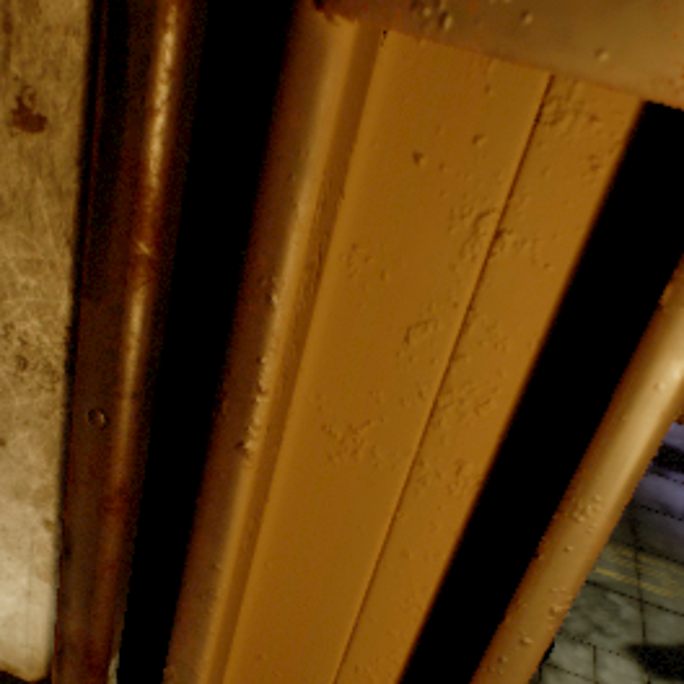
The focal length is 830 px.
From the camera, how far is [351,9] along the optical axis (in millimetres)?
836

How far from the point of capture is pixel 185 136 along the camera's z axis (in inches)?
39.4

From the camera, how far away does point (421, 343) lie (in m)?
1.12

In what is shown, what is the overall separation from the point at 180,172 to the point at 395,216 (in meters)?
0.27

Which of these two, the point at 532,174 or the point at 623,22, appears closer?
the point at 623,22

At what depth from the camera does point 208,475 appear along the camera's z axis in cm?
107

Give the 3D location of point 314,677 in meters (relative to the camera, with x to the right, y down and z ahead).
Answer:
(-0.05, 0.59, 1.37)

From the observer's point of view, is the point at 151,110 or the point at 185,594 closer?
the point at 151,110

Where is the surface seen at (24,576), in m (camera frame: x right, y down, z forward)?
(-0.54, 0.40, 1.32)

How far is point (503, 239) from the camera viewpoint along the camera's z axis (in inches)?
41.7

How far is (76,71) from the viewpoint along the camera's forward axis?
3.33 feet

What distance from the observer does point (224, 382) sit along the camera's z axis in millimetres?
1018

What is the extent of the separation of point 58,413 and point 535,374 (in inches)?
26.4

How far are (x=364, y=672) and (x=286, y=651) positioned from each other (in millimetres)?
139

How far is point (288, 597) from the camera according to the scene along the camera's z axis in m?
1.32

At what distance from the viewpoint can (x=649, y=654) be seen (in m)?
11.5

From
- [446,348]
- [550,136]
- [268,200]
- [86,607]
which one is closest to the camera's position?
[268,200]

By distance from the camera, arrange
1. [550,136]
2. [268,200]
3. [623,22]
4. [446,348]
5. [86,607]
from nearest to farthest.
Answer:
[623,22] < [268,200] < [550,136] < [446,348] < [86,607]

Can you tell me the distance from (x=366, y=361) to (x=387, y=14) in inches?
17.9

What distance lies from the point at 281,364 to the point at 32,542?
1.95 feet

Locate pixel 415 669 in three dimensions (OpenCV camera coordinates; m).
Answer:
(0.12, 0.55, 1.31)

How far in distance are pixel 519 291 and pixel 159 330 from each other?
460 millimetres

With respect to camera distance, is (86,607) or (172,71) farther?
(86,607)
